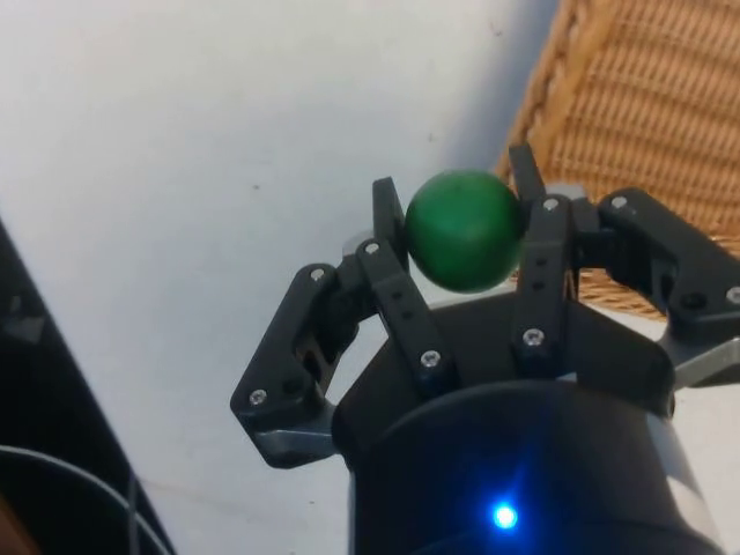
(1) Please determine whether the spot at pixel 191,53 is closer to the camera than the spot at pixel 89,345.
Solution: Yes
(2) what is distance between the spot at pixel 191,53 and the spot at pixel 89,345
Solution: In the real scene, the spot at pixel 191,53 and the spot at pixel 89,345 are separated by 10.3 in, point to point.
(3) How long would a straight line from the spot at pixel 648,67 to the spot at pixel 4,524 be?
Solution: The spot at pixel 648,67 and the spot at pixel 4,524 are 30.0 in apart.
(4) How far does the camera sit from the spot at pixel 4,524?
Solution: The spot at pixel 4,524 sits 29.9 in from the camera.
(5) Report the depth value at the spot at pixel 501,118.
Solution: Looking through the camera, the spot at pixel 501,118 is about 15.7 in away.
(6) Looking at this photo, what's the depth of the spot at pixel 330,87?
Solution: The spot at pixel 330,87 sits 15.7 in from the camera.
